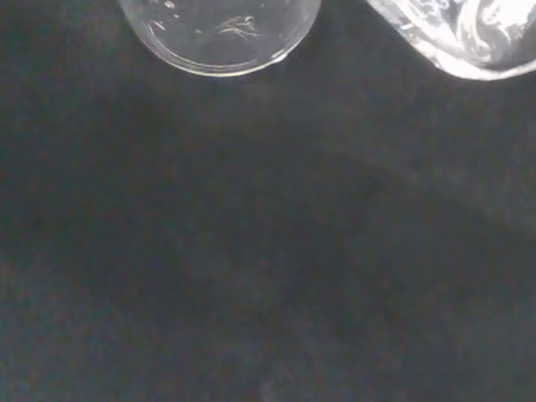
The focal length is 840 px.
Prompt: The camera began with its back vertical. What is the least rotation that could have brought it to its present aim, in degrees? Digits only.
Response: 72

